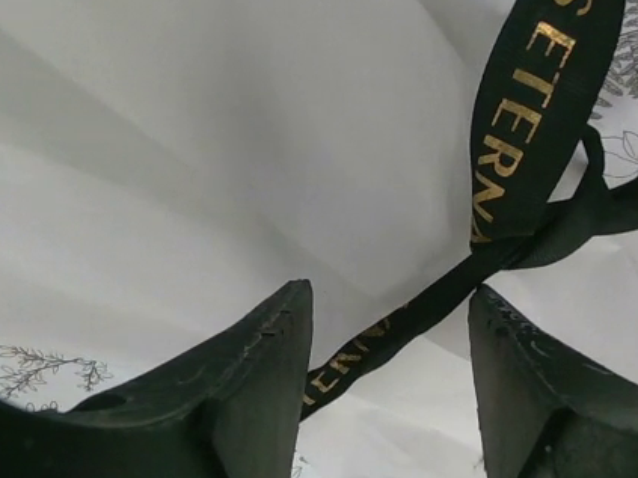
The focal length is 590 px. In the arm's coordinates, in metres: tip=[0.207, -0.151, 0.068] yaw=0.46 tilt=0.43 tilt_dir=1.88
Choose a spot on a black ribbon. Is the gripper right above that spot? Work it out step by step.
Black ribbon: pixel (546, 70)
Where the gripper would land: (378, 200)
Gap right in the image ≈ 0.033 m
Gap up in the image ≈ 0.056 m
Image right, in the arm's axes = (cos(yaw), sin(yaw)) = (cos(0.46), sin(0.46)) = (0.896, 0.444)
Image up, in the arm's axes = (-sin(yaw), cos(yaw)) = (-0.444, 0.896)
Move = gap right × image right + gap up × image up = 0.033 × (0.896, 0.444) + 0.056 × (-0.444, 0.896) = (0.005, 0.065) m
Goal = tip + move = (0.207, -0.151) + (0.005, 0.065) = (0.212, -0.086) m
Distance to move = √(0.005² + 0.065²) = 0.065 m
Lined up (within 0.02 m)? 0.065 ≥ 0.02, so no
